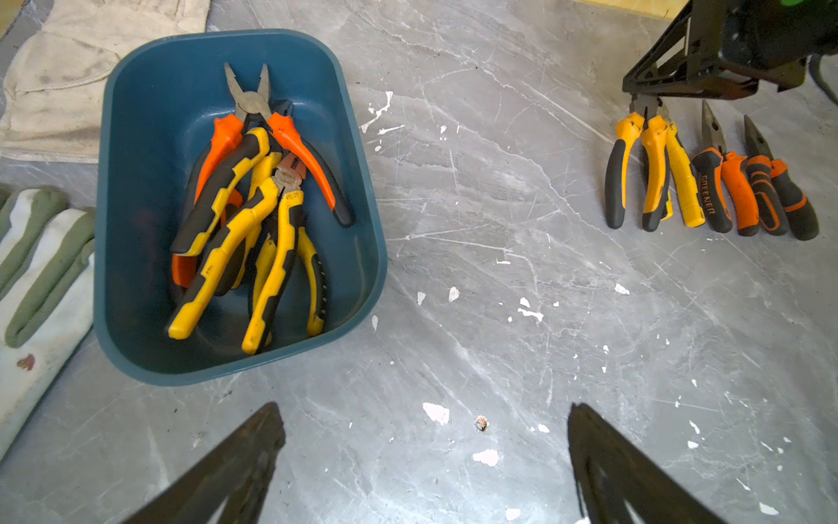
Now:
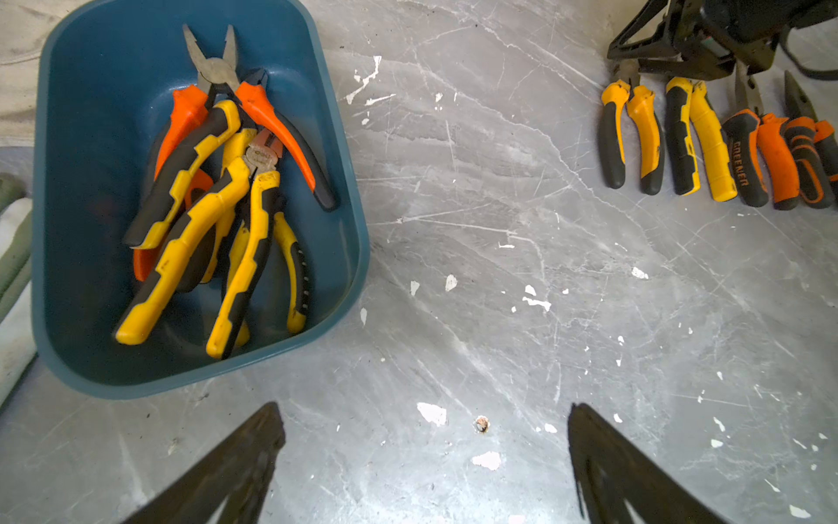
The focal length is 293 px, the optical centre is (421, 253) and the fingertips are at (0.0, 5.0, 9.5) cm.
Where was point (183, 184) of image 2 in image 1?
[222, 200]
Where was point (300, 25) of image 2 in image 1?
[326, 63]
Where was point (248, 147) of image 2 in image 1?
[276, 169]
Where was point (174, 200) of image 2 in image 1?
[215, 214]
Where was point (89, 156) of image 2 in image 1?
[139, 173]
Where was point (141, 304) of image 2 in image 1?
[189, 303]
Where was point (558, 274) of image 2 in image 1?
[549, 288]
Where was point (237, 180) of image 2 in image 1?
[268, 197]
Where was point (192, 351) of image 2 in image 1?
[220, 350]
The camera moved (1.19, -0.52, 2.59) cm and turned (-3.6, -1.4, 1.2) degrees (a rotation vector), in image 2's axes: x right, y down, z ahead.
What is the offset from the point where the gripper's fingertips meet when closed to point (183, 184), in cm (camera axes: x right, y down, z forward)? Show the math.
Same point in image 1: (222, 200)
Lens distortion: small
Without the rotation = (222, 200) rotated by (3.6, 1.4, -1.2) degrees = (229, 186)
Shift in x = 229 − 183 = 46 px
Pixels from centre = 229 − 421 = -192 px
Depth = (focal length × move right − pixels from centre × move ahead) ÷ shift = (293 × 1.19 − (-192) × 2.59) ÷ 46 = (348.67 − (-497.28)) ÷ 46 = 845.95 ÷ 46 = 18.4 cm
Right of the camera ≈ -15.0 cm
Down from the camera ≈ -4.1 cm
Offset = (right, down, depth) − fingertips = (-15.0, -4.1, 18.4) − (0.0, 5.0, 9.5) = (-15.0, -9.1, 8.9) cm
Would closing now pinch that exact spot? no
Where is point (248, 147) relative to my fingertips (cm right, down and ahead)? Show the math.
Same point in image 1: (276, 169)
Lens distortion: small
Without the rotation = (276, 169) rotated by (3.6, 1.4, -1.2) degrees = (280, 153)
Shift in x = 280 − 248 = 32 px
Pixels from centre = 280 − 421 = -141 px
Depth = (focal length × move right − pixels from centre × move ahead) ÷ shift = (293 × 1.19 − (-141) × 2.59) ÷ 32 = (348.67 − (-365.19)) ÷ 32 = 713.86 ÷ 32 = 22.3 cm
Right of the camera ≈ -13.2 cm
Down from the camera ≈ -7.5 cm
Offset = (right, down, depth) − fingertips = (-13.2, -7.5, 22.3) − (0.0, 5.0, 9.5) = (-13.2, -12.5, 12.8) cm
Would closing now pinch that exact spot? no
